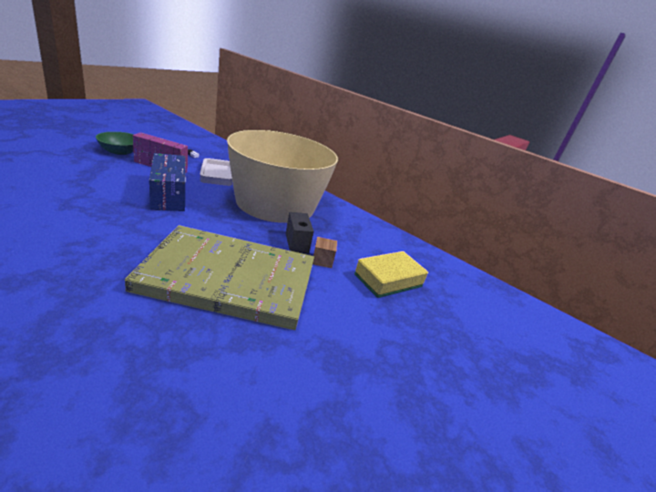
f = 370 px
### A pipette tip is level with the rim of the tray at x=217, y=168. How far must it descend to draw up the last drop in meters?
approx. 0.010 meters

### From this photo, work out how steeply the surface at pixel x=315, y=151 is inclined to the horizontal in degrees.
approx. 81°

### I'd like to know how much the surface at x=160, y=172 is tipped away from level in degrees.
approx. 0°

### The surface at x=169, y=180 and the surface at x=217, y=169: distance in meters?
approx. 0.218 meters

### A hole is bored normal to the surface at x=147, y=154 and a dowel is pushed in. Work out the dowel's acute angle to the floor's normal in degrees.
approx. 90°

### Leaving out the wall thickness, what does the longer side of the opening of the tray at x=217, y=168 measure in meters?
approx. 0.090 meters

